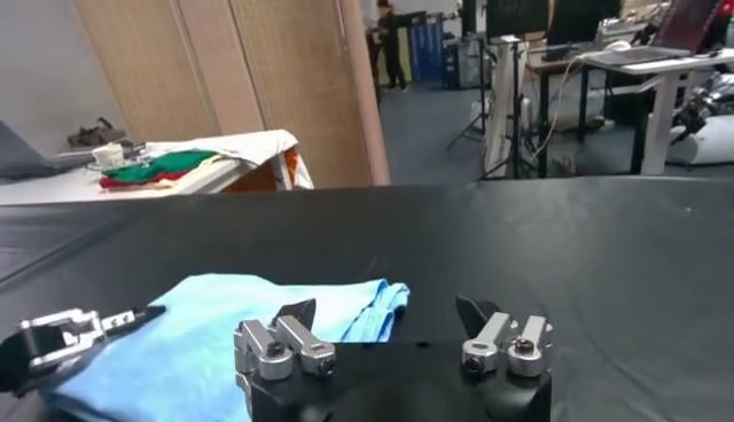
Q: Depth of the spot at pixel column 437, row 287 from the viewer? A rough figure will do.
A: 40 cm
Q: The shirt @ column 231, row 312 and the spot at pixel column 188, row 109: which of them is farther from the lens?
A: the spot at pixel column 188, row 109
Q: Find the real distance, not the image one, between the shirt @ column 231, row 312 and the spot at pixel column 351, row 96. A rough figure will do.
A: 181 cm
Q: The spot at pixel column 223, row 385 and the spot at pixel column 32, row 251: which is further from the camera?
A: the spot at pixel column 32, row 251
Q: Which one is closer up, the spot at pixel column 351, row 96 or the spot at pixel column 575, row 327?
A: the spot at pixel column 575, row 327
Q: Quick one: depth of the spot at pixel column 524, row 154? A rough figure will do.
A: 228 cm
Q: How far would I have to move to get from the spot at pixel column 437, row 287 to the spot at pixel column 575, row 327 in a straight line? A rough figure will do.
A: 13 cm
